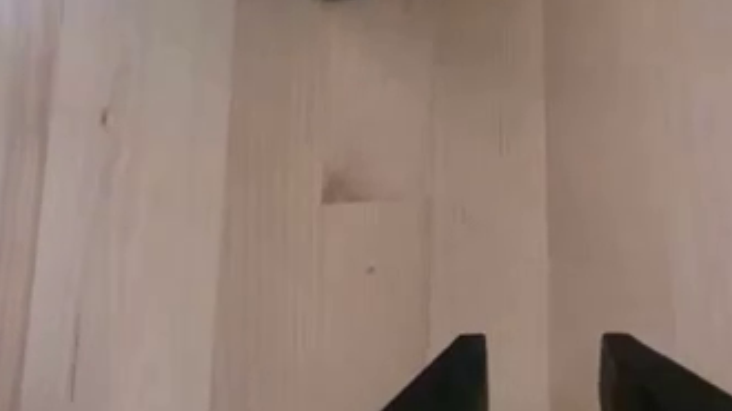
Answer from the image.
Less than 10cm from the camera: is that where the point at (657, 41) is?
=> no
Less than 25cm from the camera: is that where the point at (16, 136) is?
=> no
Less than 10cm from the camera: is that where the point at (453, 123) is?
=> no
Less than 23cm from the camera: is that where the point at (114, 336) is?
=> no
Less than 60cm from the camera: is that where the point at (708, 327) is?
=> yes
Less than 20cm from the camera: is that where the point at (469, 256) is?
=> no
